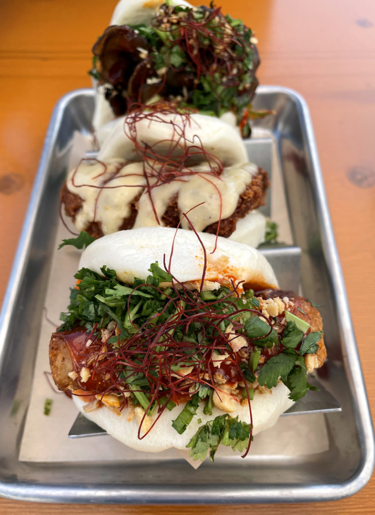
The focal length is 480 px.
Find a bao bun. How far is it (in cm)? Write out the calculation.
Location: (184, 269)
Endpoints: (175, 229), (184, 448)
Apparent size = sqrt((184 - 175)^2 + (448 - 229)^2) = 219 px
Real size: about 8.8 cm
Distance = focal length * real size / apparent size = 480 * 8.8 / 219 = 19.3 cm
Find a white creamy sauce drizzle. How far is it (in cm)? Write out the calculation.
Location: (135, 184)
Endpoints: (71, 191), (245, 188)
Apparent size = sqrt((245 - 71)^2 + (191 - 188)^2) = 174 px
Real size: about 8.1 cm
Distance = focal length * real size / apparent size = 480 * 8.1 / 174 = 22.3 cm
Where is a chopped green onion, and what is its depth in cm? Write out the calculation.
Location: (185, 415)
Endpoints: (177, 431), (197, 395)
Apparent size = sqrt((197 - 177)^2 + (431 - 395)^2) = 41 px
Real size: about 1.6 cm
Distance = focal length * real size / apparent size = 480 * 1.6 / 41 = 18.7 cm
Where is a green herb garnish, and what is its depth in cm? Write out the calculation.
Location: (219, 436)
Endpoints: (187, 447), (249, 425)
Apparent size = sqrt((249 - 187)^2 + (447 - 425)^2) = 66 px
Real size: about 2.5 cm
Distance = focal length * real size / apparent size = 480 * 2.5 / 66 = 18.2 cm
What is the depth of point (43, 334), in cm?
24.8
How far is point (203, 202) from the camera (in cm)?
21.2
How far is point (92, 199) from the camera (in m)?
0.229
